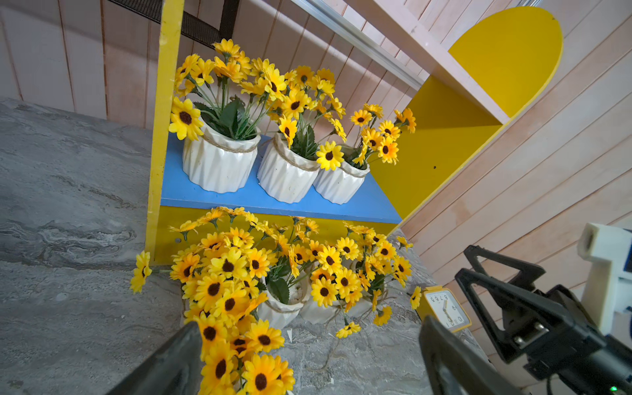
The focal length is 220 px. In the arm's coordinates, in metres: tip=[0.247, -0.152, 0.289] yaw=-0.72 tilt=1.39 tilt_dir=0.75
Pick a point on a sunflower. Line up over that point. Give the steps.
Sunflower: at (323, 290)
Going straight down, the gripper lands: below the image
Error right in the image ~ 0.101 m
Error up in the image ~ 0.127 m
Image right, in the arm's axes = (cos(yaw), sin(yaw)) = (cos(-0.72), sin(-0.72)) = (0.752, -0.659)
Image up, in the arm's axes = (-sin(yaw), cos(yaw)) = (0.659, 0.752)
Move = error right * image right + error up * image up = 0.101 * (0.752, -0.659) + 0.127 * (0.659, 0.752) = (0.160, 0.029) m
Goal = tip + move = (0.247, -0.152) + (0.160, 0.029) = (0.407, -0.123) m
Distance to move = sqrt(0.160**2 + 0.029**2) = 0.163 m
Lined up before the move (within 0.02 m)? 0.163 >= 0.02, so no
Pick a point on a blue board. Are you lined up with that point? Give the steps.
Blue board: at (369, 207)
Going straight down, the gripper lands: below the image
Error right in the image ~ 0.216 m
Error up in the image ~ 0.330 m
Image right, in the arm's axes = (cos(yaw), sin(yaw)) = (cos(-0.72), sin(-0.72)) = (0.752, -0.659)
Image up, in the arm's axes = (-sin(yaw), cos(yaw)) = (0.659, 0.752)
Move = error right * image right + error up * image up = 0.216 * (0.752, -0.659) + 0.330 * (0.659, 0.752) = (0.380, 0.106) m
Goal = tip + move = (0.247, -0.152) + (0.380, 0.106) = (0.627, -0.046) m
Distance to move = sqrt(0.380**2 + 0.106**2) = 0.395 m
Lined up (within 0.02 m)? 0.395 >= 0.02, so no
